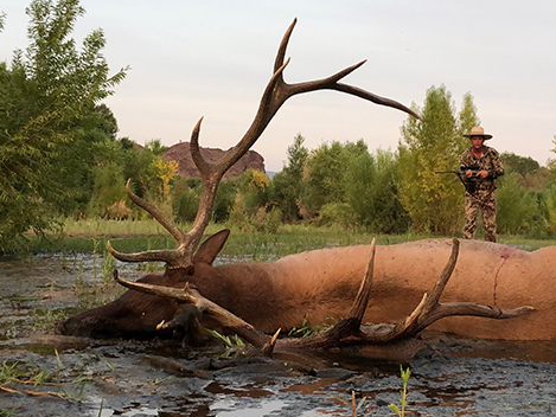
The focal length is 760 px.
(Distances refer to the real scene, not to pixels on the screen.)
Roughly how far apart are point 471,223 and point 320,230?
14.8 m

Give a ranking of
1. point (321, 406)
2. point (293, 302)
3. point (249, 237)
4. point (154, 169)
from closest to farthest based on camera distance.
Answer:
1. point (321, 406)
2. point (293, 302)
3. point (249, 237)
4. point (154, 169)

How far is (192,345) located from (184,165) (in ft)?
210

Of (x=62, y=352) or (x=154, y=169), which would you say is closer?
(x=62, y=352)

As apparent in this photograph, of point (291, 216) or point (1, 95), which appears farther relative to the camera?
point (291, 216)

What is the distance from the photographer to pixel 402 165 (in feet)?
92.0

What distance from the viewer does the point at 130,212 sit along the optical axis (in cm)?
2825

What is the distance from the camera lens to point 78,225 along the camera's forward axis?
20.4m

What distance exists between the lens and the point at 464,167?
12.1 m

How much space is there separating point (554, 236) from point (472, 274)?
2500 cm

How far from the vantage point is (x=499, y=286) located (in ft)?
17.0

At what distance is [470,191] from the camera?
12.1 m

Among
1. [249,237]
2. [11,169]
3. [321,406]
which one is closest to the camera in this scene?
[321,406]

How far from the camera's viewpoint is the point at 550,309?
16.8 feet

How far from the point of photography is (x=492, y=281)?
5220 mm

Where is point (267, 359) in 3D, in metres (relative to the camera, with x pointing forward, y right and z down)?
(4.61, -0.06, 0.92)

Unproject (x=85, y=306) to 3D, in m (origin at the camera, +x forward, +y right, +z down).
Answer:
(7.07, -1.77, 0.90)

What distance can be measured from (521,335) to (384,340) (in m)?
1.07

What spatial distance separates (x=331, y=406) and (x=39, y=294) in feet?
17.2

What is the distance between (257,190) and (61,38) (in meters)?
26.3

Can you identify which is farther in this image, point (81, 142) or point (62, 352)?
point (81, 142)

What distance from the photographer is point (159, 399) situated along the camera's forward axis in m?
3.77

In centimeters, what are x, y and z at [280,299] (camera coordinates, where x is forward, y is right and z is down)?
(553, 2, 66)
